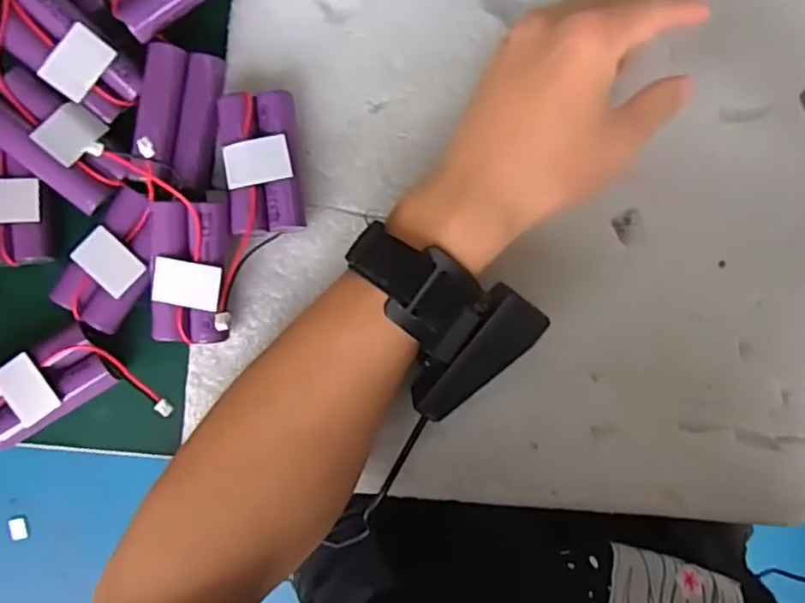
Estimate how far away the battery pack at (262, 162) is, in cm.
31.2
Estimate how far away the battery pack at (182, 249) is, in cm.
30.7
